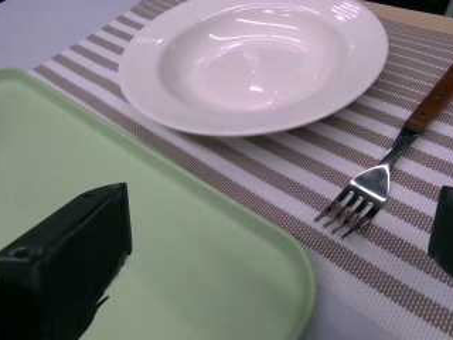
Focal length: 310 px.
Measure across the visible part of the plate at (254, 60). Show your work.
Physical span: about 19.5 cm
Edges: (119, 68), (381, 68)
Span in the image = 381 - 119 = 262 px
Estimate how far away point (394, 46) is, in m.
0.280
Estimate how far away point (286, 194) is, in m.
0.195
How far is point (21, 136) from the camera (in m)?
0.256
